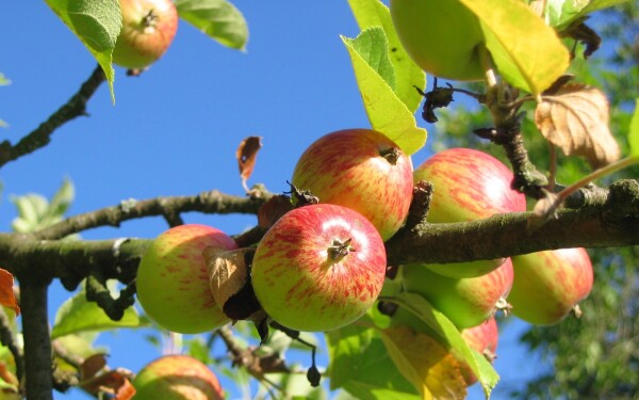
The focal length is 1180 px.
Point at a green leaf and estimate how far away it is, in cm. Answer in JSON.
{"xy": [382, 94], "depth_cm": 62.9}
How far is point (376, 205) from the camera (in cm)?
63.8
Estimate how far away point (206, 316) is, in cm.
67.4
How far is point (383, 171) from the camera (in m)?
0.644
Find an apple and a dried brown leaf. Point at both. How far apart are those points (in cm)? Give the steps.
Apple: pixel (318, 268), depth ≈ 58.8 cm
Dried brown leaf: pixel (578, 124), depth ≈ 53.6 cm
Offset in the image plane ≈ 13.6 cm
Depth offset = 58.8 - 53.6 = 5.2 cm
Straight-line distance = √(offset in the image plane² + depth offset²) = √(13.6² + 5.2²) = 14.6 cm
